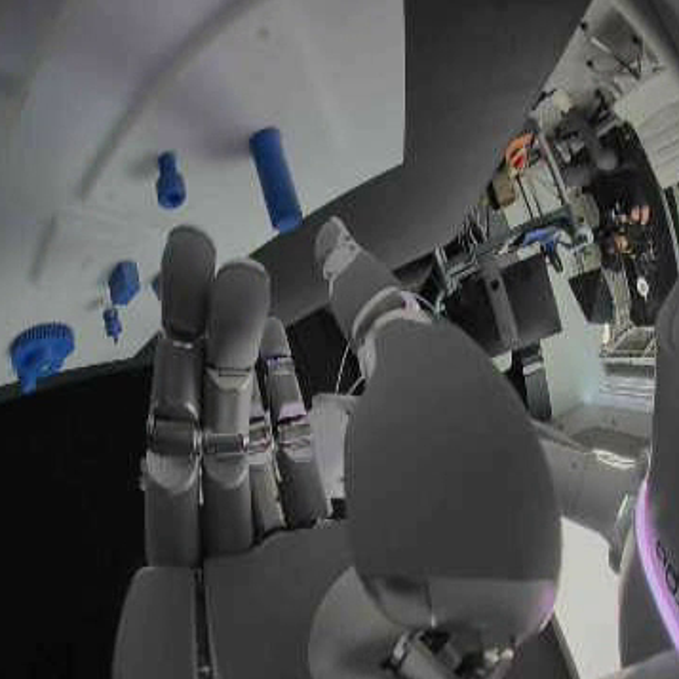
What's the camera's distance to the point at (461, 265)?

104.0 centimeters

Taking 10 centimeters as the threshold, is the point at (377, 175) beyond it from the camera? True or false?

true

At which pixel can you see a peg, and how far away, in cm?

(274, 179), 10.8 centimeters

